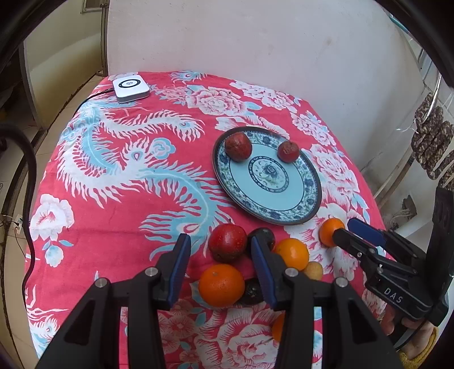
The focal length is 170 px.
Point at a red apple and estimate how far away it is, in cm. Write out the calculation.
Pixel: (227, 240)
Edge pixels: (208, 242), (246, 242)
Span in pixels = 246 - 208 = 38 px
Actual span ≈ 3.0 cm
Depth = focal length × actual span / span in pixels = 170 × 3.0 / 38 = 13.4 cm
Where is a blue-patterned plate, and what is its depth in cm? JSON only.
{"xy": [279, 192], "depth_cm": 19.6}
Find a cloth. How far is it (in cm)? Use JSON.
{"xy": [130, 180], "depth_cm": 16.1}
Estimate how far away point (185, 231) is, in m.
0.149
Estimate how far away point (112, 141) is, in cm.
18.2
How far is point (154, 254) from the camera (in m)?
0.132
